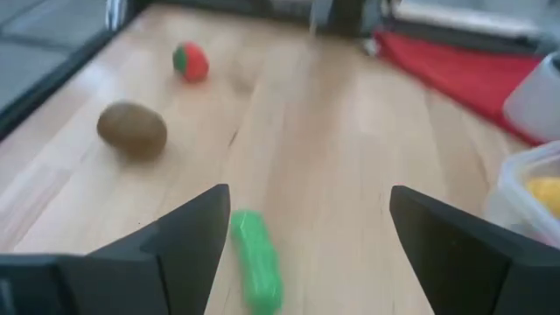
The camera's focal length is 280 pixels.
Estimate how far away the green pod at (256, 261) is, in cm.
21.2
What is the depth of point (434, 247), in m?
0.080
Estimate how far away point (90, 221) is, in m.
0.247
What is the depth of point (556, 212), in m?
0.254
